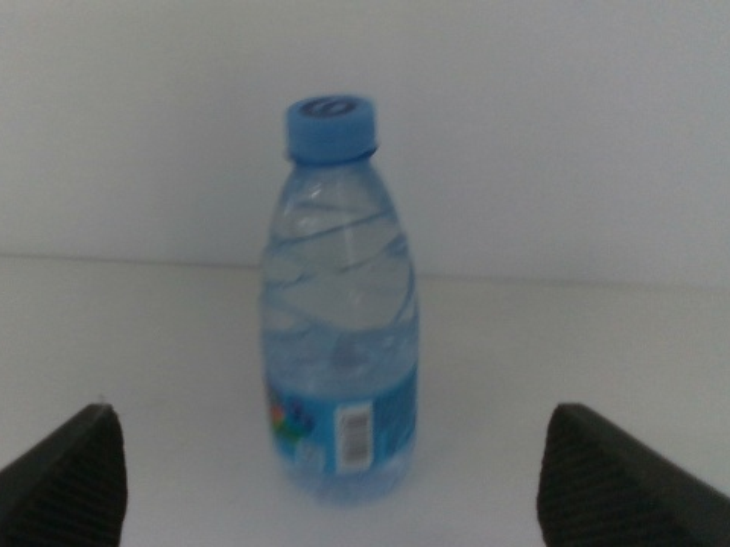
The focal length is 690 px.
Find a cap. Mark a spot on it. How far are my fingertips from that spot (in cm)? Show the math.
Where the fingertips would meet: at (334, 455), depth ~ 11.9 cm
Cap: at (332, 119), depth ~ 23.4 cm
Forward = object depth - fingertip depth = 23.4 - 11.9 = 11.5 cm
Right of the fingertips ~ 0.6 cm
Down from the fingertips ~ -8.4 cm
Total distance = sqrt(forward**2 + right**2 + down**2) = sqrt(11.5**2 + 0.6**2 + (-8.4)**2) = 14.3 cm
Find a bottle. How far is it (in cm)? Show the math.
Position in the image: (318, 373)
Opposite edges: (339, 96), (339, 503)
Apparent span = 503 - 96 = 407 px
True span ~ 17.1 cm
Depth = focal length * true span / apparent span = 690 * 17.1 / 407 = 29.0 cm
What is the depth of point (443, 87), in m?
0.395
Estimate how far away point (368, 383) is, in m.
0.270
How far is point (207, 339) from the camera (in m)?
0.422
